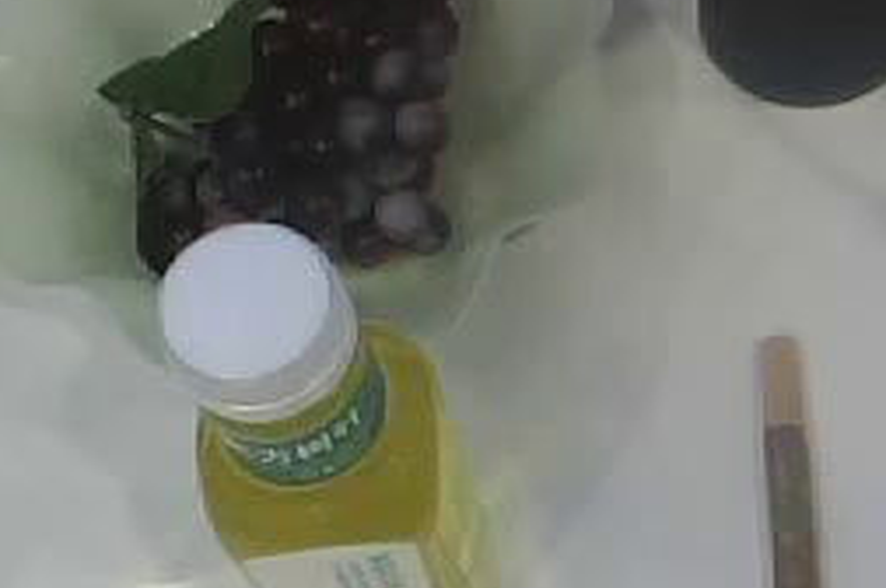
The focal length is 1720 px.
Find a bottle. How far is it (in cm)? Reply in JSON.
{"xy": [334, 484], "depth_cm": 40.6}
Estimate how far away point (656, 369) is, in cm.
57.2
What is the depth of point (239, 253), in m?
0.364
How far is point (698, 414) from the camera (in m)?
0.563
